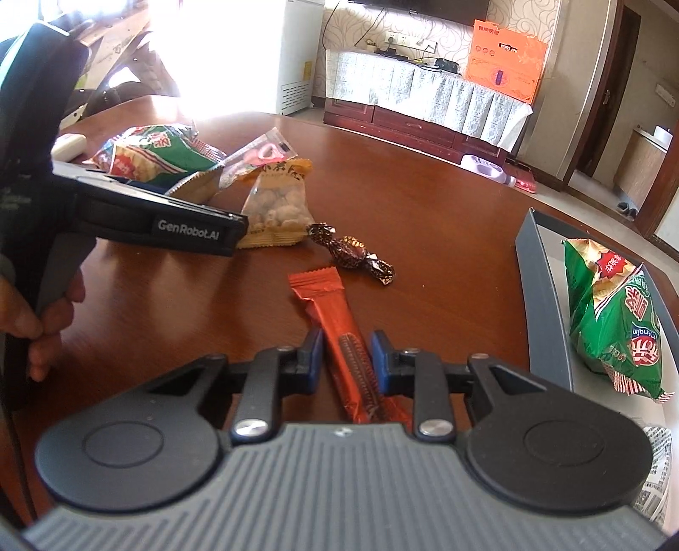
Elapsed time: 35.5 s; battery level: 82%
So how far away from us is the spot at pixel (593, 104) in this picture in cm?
It's roughly 153.8 cm from the lens.
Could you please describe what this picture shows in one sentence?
A gripper reaches toward a slim red packet on a brown table, with other wrapped snacks, a second gripper device held by a hand, and an open box holding a green packet nearby.
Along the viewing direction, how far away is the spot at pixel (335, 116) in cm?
Depth: 209.0 cm.
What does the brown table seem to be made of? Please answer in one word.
Wood
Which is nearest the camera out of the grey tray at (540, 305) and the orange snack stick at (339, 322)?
The orange snack stick is closer.
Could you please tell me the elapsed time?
The elapsed time is 35.5 s.
